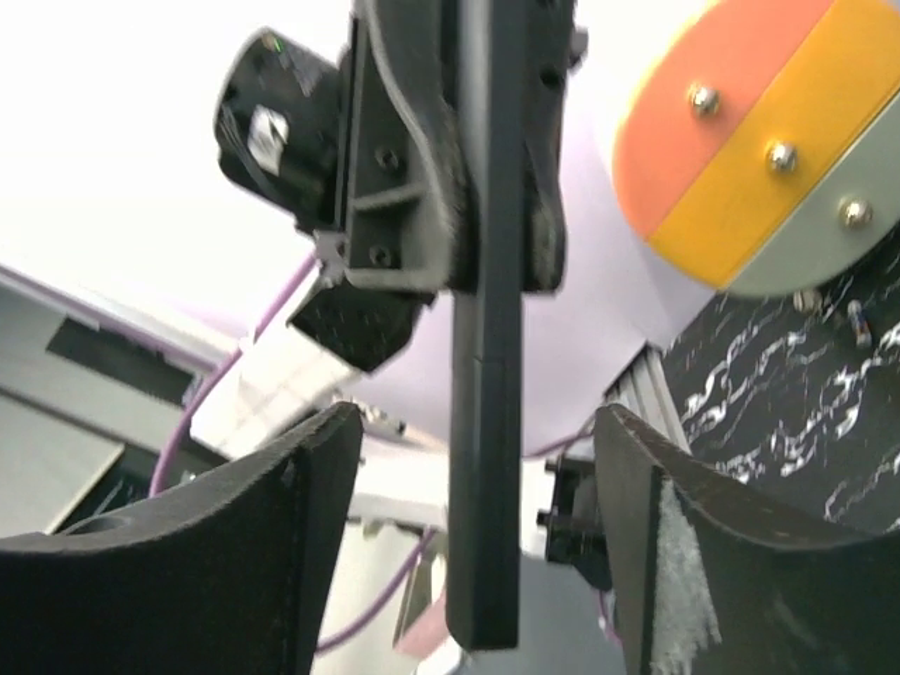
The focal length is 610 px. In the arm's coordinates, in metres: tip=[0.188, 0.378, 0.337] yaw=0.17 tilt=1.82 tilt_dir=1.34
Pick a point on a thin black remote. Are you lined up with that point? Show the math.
Thin black remote: at (487, 350)
Where the gripper would land, going straight down: right of the image
Gap right in the image ≈ 0.025 m, after correcting for the viewing angle (in raw pixels, the point is left of the landing spot)
Gap up in the image ≈ -0.022 m
Image right, in the arm's axes = (cos(yaw), sin(yaw)) = (cos(0.17), sin(0.17)) = (0.986, 0.169)
Image up, in the arm's axes = (-sin(yaw), cos(yaw)) = (-0.169, 0.986)
Move = gap right × image right + gap up × image up = 0.025 × (0.986, 0.169) + (-0.022) × (-0.169, 0.986) = (0.028, -0.017) m
Target = tip + move = (0.188, 0.378) + (0.028, -0.017) = (0.216, 0.361) m
Length of the move = √(0.028² + (-0.017)²) = 0.033 m
Lined up (within 0.02 m)? 0.033 ≥ 0.02, so no
